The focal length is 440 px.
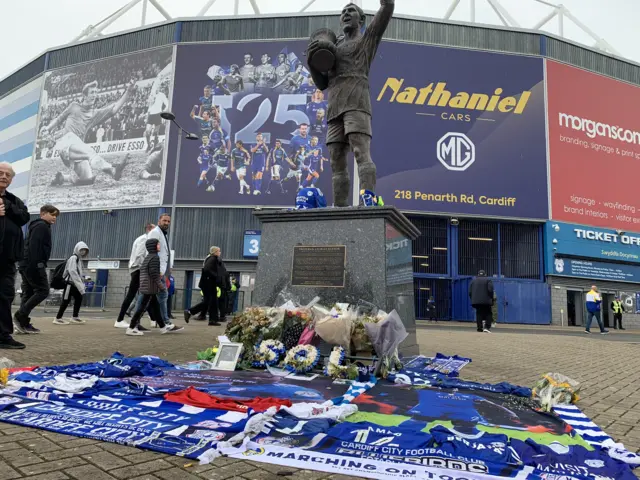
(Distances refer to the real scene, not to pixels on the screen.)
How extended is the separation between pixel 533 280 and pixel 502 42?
14.2 metres

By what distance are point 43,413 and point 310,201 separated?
3.80 meters

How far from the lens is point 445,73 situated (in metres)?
25.4

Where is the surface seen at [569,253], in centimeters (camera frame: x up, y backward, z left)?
(-75, -2416, -1384)

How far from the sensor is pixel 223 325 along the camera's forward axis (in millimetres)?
11180

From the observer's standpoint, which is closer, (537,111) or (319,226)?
(319,226)

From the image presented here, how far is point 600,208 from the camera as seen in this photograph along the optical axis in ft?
83.8

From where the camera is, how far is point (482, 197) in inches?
954

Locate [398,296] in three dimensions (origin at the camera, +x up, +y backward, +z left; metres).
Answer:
(-0.66, -5.06, -0.91)

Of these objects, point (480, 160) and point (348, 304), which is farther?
point (480, 160)

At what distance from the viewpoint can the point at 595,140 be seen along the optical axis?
26188mm

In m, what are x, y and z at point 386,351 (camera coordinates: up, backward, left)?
(-0.99, -3.86, -0.59)

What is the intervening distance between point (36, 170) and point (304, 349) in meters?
33.5

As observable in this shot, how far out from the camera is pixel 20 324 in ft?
21.9

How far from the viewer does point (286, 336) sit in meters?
4.32

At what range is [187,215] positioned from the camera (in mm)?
25688

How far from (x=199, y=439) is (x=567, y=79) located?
3055cm

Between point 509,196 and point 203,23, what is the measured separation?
843 inches

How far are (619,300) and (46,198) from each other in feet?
120

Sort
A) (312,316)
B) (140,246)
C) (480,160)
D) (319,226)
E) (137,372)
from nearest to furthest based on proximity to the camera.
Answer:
(137,372)
(312,316)
(319,226)
(140,246)
(480,160)

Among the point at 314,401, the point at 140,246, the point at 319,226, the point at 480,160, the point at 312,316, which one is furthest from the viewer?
the point at 480,160

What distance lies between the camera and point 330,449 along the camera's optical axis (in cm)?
202

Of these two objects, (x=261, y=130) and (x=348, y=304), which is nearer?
(x=348, y=304)
